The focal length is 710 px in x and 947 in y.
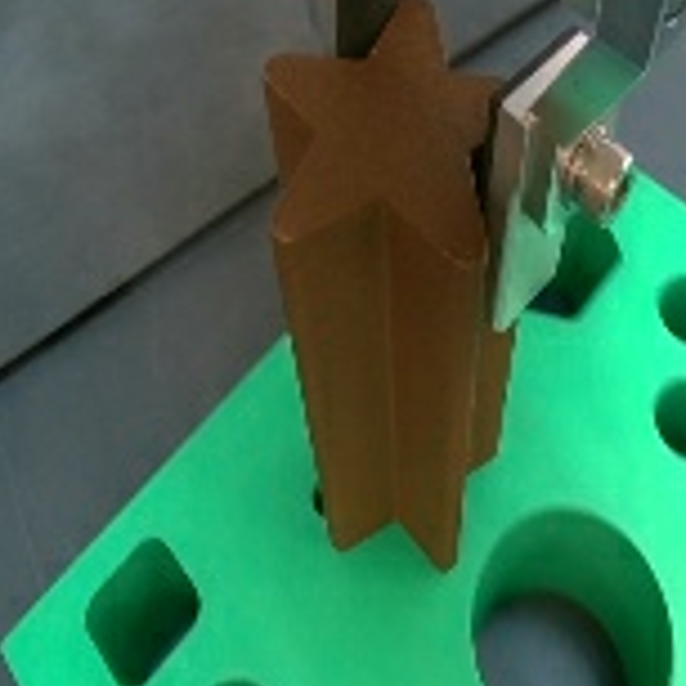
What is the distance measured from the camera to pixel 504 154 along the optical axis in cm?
11.0

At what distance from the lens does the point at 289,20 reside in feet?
1.077

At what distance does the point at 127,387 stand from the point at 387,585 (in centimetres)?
14.7

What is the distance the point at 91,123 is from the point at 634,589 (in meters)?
0.249

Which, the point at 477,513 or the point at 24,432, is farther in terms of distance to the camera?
the point at 24,432

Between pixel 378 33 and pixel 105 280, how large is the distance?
20.0 centimetres

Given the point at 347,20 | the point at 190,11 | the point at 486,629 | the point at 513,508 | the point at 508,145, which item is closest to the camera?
the point at 508,145

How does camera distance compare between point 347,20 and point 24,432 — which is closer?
point 347,20

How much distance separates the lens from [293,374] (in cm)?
23.0

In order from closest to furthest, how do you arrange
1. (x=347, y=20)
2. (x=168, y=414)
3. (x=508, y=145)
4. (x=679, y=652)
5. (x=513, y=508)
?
(x=508, y=145) < (x=347, y=20) < (x=679, y=652) < (x=513, y=508) < (x=168, y=414)

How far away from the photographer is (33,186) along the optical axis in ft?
0.973

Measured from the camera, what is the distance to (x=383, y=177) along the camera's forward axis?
12.0 centimetres

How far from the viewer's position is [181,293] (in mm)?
315

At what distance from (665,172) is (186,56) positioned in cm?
22.1

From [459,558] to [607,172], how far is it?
113 millimetres

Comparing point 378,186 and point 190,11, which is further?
point 190,11

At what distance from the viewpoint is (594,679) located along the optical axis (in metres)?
0.219

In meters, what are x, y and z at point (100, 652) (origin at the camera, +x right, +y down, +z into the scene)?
(-0.067, 0.065, 0.200)

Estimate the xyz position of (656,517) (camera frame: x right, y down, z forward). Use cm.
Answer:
(9.0, 3.8, 19.5)

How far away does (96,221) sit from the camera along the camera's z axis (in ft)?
1.010

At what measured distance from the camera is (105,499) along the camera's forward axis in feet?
0.897

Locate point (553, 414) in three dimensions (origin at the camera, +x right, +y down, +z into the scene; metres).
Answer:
(0.065, 0.017, 0.213)

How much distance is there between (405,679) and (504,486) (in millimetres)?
51
